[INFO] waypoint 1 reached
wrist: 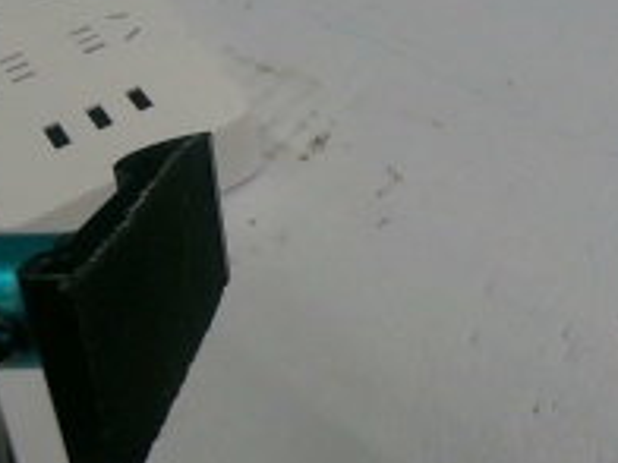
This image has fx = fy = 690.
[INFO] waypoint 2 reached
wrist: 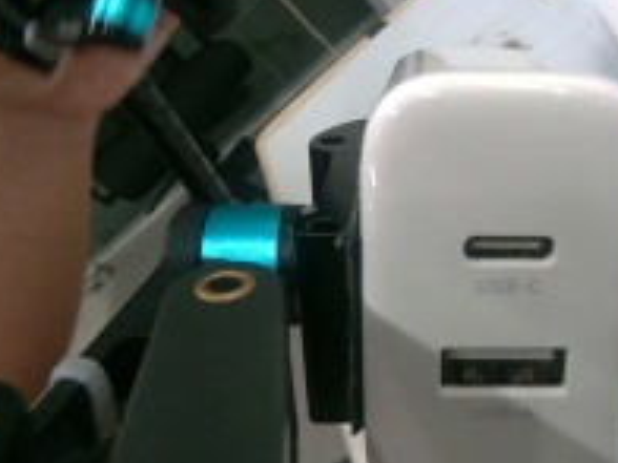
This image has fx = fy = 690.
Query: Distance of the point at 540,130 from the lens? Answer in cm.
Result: 7.1 cm
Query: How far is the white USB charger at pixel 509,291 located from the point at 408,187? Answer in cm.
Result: 1.7 cm
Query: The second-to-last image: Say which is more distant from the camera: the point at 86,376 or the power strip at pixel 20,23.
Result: the power strip at pixel 20,23
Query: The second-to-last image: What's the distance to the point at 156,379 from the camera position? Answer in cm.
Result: 9.0 cm
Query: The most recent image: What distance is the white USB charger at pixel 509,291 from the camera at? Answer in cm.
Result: 7.6 cm
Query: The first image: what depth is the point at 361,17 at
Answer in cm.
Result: 30.4 cm
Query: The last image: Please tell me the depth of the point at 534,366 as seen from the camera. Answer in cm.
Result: 7.8 cm
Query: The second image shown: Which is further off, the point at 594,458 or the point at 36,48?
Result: the point at 36,48
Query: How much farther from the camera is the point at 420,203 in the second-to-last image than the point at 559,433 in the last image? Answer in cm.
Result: 15.6 cm
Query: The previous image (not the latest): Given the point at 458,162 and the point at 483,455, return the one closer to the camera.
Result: the point at 483,455
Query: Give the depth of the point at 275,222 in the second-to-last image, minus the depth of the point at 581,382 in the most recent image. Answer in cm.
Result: 16.0 cm
